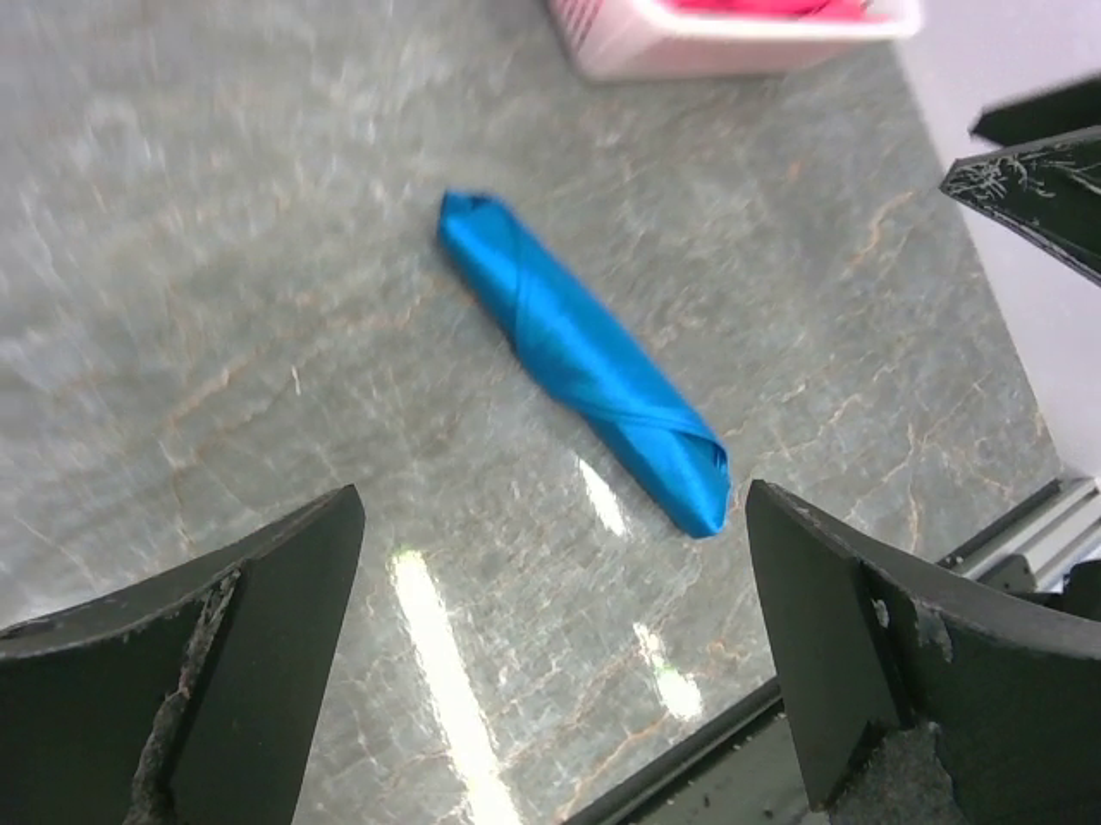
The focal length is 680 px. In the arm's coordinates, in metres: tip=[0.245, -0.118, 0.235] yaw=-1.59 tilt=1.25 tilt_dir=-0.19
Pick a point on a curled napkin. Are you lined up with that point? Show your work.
Curled napkin: at (568, 339)
Where the gripper would land if it went straight down: (350, 578)
Gap right in the image ≈ 0.101 m
Gap up in the image ≈ 0.136 m
Image right, in the arm's axes = (cos(yaw), sin(yaw)) = (cos(-1.59), sin(-1.59)) = (-0.019, -1.000)
Image up, in the arm's axes = (-sin(yaw), cos(yaw)) = (1.000, -0.019)
Move = gap right × image right + gap up × image up = 0.101 × (-0.019, -1.000) + 0.136 × (1.000, -0.019) = (0.134, -0.104) m
New position = tip + move = (0.245, -0.118) + (0.134, -0.104) = (0.379, -0.222) m
Length of the move = √(0.134² + (-0.104)²) = 0.170 m
Lined up (within 0.02 m)? 0.170 ≥ 0.02, so no
